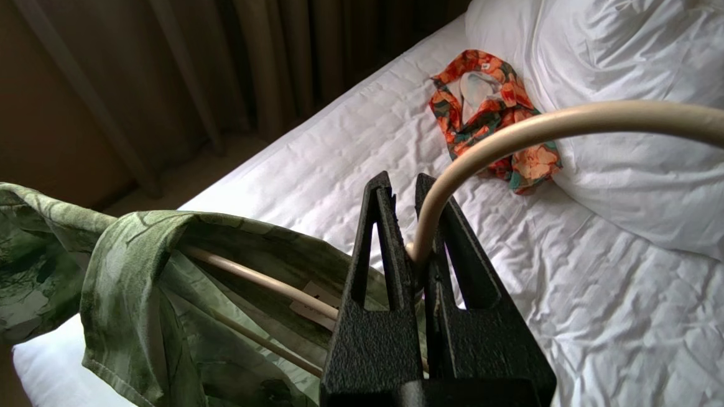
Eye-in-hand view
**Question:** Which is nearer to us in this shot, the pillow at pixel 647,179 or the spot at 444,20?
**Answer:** The pillow at pixel 647,179.

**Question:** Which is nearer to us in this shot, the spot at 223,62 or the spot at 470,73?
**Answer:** The spot at 470,73.

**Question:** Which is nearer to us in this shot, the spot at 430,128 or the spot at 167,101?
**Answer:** The spot at 430,128.

